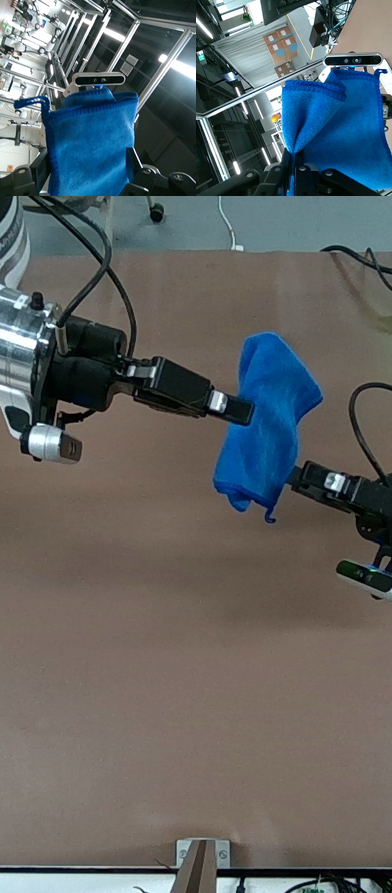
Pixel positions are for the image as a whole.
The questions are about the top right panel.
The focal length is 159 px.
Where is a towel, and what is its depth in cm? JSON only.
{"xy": [344, 130], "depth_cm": 16.3}
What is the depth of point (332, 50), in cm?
125.9
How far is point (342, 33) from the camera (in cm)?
101.7
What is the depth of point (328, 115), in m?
0.149
